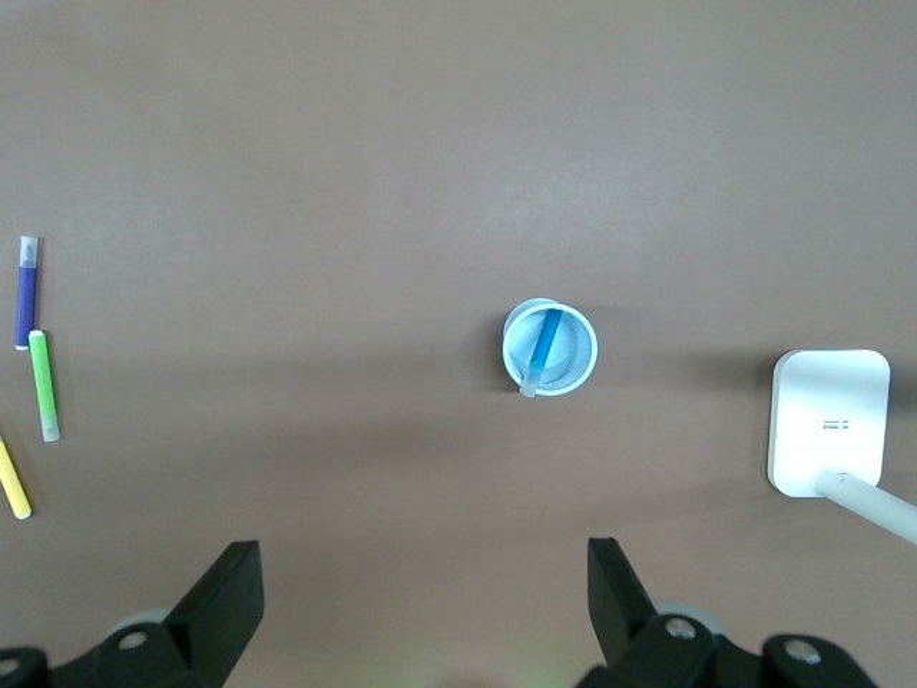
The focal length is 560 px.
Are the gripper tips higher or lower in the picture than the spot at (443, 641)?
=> higher
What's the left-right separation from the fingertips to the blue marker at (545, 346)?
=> 103 millimetres to the right
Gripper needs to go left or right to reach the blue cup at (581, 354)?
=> right
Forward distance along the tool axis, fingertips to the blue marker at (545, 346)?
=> approx. 427 millimetres
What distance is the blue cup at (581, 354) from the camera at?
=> approx. 562 millimetres
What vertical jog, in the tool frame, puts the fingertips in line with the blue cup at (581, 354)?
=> 5 millimetres up
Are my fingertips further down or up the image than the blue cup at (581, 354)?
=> down
